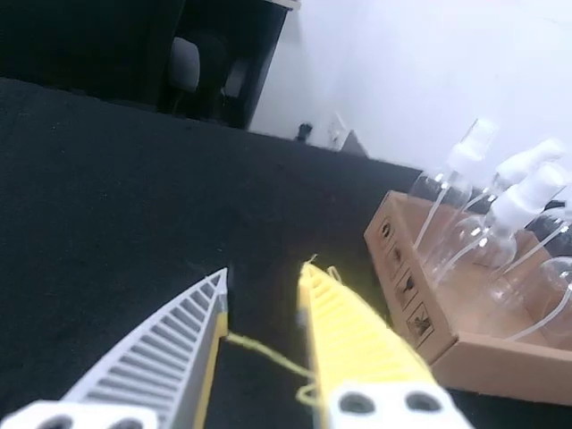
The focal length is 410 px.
Question: between point x=71, y=290 and point x=427, y=162 which is further from camera
Tell me briefly.
Answer: Point x=427, y=162 is the more distant one.

Question: Could you work out the distance between point x=71, y=290 and the box located at x=420, y=323 (centimeters)? A rough figure will do. Tell me briefly.
Answer: 22 cm

Question: Is point x=48, y=101 farther from the camera than point x=509, y=415, or is it the other way around? Tell me briefly.
Answer: point x=48, y=101

